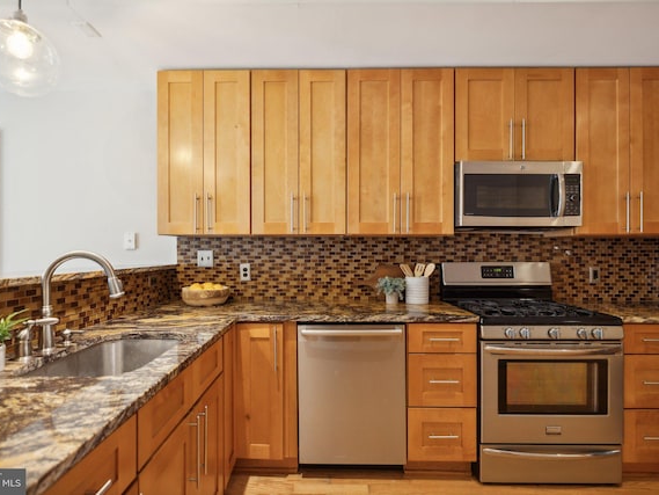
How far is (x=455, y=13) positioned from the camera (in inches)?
72.8

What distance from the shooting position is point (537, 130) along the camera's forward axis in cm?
238

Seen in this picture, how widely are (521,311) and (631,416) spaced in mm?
722

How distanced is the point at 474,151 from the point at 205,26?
5.14 feet

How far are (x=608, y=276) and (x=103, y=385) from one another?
294cm

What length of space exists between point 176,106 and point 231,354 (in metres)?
1.46

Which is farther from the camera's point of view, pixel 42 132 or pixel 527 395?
pixel 42 132

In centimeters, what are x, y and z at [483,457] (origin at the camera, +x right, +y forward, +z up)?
(77, 207, -105)

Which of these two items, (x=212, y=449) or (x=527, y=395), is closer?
(x=212, y=449)

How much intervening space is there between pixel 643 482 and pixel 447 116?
216 centimetres

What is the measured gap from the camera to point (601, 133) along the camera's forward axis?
239cm

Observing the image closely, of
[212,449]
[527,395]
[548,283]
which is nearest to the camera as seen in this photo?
[212,449]

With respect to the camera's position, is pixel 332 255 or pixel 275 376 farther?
pixel 332 255

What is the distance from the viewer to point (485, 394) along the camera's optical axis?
2060 mm

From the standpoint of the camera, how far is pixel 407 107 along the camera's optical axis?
2368mm

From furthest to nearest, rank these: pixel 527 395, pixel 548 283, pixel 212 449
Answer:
1. pixel 548 283
2. pixel 527 395
3. pixel 212 449

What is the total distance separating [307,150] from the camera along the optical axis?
7.74 feet

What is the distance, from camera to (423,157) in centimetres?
238

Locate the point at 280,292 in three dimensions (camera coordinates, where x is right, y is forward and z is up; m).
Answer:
(-0.32, 2.68, -0.30)

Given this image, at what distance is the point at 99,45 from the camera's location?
213 cm

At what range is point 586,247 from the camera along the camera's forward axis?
107 inches

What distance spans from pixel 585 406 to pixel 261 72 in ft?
8.12

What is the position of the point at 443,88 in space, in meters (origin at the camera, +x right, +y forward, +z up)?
(0.65, 2.37, 0.91)
